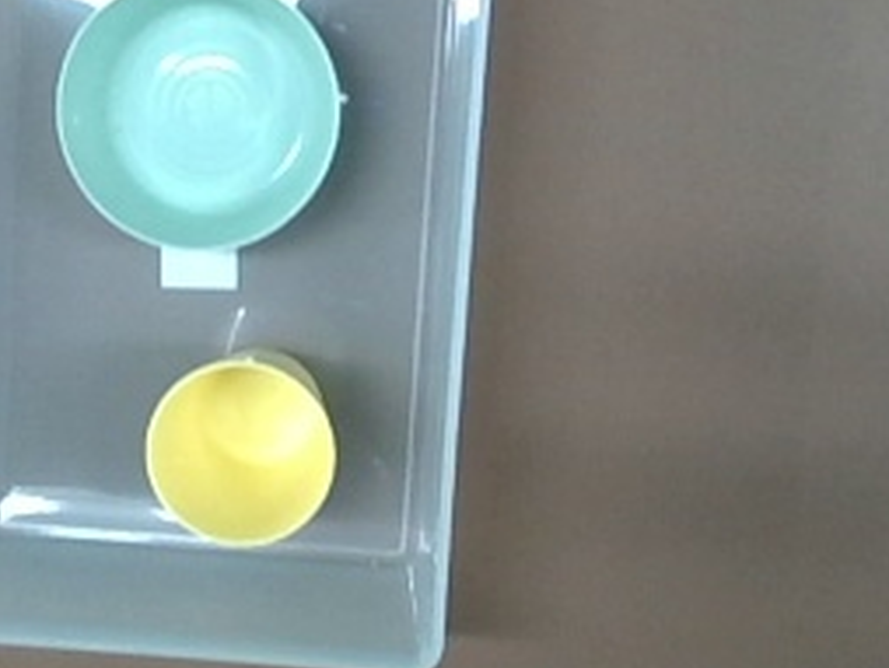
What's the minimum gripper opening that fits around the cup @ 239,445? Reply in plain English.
Maybe 77 millimetres.
